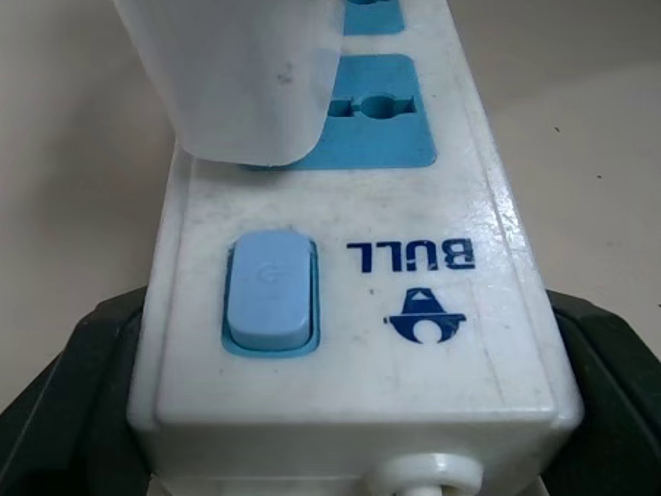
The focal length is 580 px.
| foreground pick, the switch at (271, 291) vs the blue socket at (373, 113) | switch |
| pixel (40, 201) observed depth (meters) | 0.134 |
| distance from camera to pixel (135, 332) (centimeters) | 8.1 |
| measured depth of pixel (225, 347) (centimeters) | 7.5 |
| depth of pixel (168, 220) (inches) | 3.5 |
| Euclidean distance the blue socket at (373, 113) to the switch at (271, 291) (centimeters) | 4.8 |
